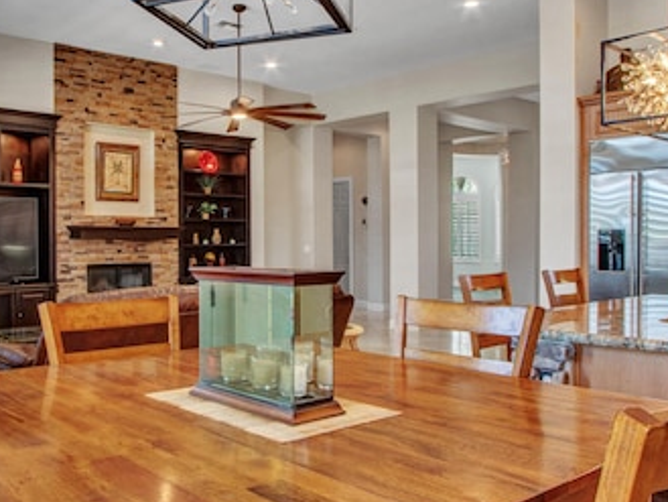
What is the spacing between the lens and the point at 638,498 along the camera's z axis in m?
0.75

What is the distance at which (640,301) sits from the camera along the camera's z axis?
12.9 ft

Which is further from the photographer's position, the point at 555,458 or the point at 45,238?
the point at 45,238

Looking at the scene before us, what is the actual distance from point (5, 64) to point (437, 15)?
443cm

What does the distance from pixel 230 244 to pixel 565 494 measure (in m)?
7.84

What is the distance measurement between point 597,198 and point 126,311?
433cm

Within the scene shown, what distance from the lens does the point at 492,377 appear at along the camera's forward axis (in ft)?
5.90

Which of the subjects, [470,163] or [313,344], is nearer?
[313,344]

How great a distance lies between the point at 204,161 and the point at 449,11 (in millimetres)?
3613

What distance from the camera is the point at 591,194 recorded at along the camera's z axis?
5.44 metres

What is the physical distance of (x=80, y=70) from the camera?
705 cm

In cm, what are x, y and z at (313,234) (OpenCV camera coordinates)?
(-33, -24, 947)

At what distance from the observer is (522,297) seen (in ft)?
35.3

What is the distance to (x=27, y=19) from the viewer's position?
6029 mm

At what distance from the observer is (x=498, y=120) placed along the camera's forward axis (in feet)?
31.8

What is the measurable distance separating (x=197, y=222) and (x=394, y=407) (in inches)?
289

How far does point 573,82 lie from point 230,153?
15.1 ft

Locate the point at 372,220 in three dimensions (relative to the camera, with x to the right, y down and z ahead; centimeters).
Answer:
(59, -52, 1128)

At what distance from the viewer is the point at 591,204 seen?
5.45 m

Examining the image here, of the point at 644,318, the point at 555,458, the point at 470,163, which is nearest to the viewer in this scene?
the point at 555,458

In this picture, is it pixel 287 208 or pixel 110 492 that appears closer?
pixel 110 492

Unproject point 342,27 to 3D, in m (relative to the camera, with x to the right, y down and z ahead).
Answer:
(0.01, -0.55, 1.64)

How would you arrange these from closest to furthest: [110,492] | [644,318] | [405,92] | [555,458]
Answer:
[110,492]
[555,458]
[644,318]
[405,92]
